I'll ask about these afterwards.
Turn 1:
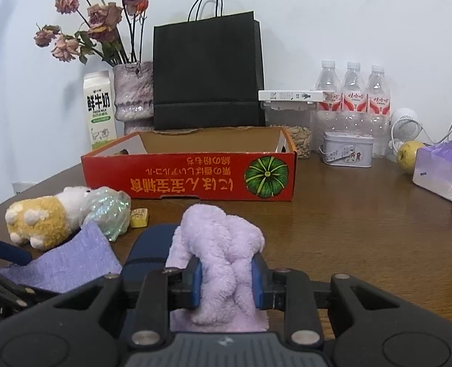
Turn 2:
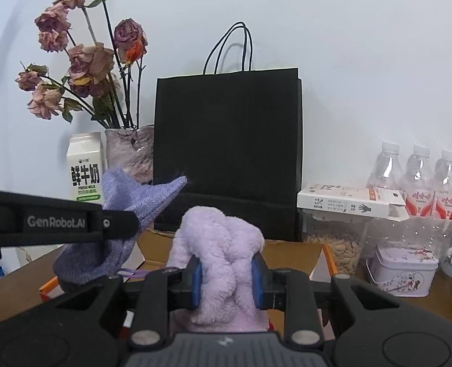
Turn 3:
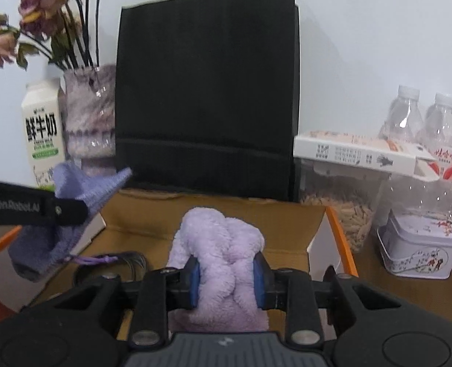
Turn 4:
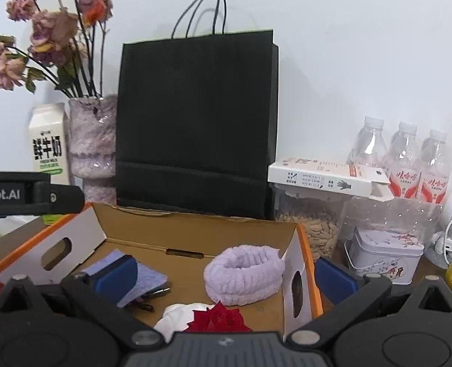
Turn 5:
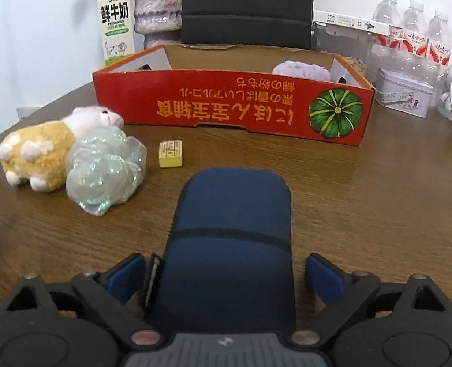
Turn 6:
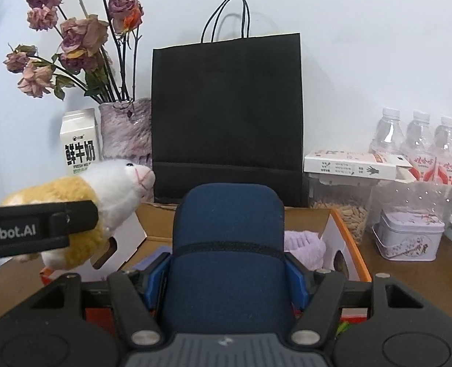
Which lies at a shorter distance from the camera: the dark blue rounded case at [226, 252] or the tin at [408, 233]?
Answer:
The dark blue rounded case.
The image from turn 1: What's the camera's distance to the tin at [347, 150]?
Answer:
20.1 inches.
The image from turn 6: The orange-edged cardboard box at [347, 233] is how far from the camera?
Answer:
11.9 inches.
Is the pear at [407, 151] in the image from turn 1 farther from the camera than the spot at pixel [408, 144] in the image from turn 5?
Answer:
Yes.
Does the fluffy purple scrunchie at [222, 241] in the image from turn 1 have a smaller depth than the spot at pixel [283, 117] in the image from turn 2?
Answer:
Yes.
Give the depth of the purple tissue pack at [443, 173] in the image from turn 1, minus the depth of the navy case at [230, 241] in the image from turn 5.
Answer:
8.7 inches.
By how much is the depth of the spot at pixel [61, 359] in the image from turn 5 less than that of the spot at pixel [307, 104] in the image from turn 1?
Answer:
18.8 inches.
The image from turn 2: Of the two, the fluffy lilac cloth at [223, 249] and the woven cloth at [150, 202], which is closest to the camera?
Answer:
The fluffy lilac cloth.
